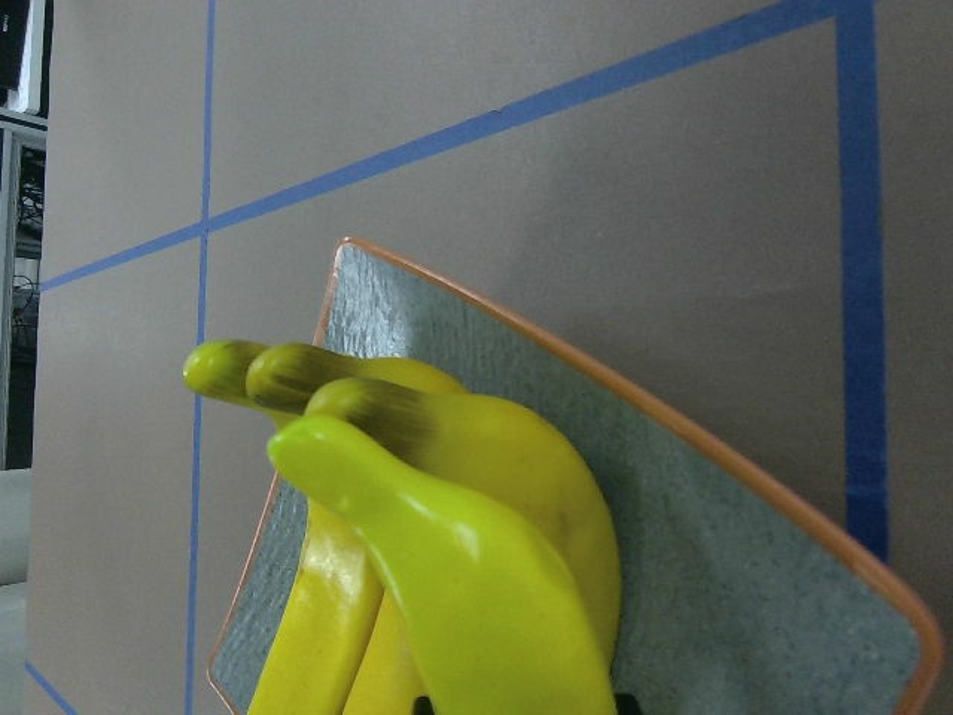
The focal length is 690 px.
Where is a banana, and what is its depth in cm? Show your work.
Pixel: (501, 636)
Endpoints: (397, 604), (525, 520)
Apparent span = √((525 − 397)² + (604 − 520)²) = 153 px
Real span ≈ 2.9 cm
Distance from the camera = focal length × real span ÷ apparent span = 690 × 2.9 ÷ 153 = 13.1 cm
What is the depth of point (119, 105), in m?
0.61
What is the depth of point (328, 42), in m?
0.38
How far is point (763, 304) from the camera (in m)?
0.20
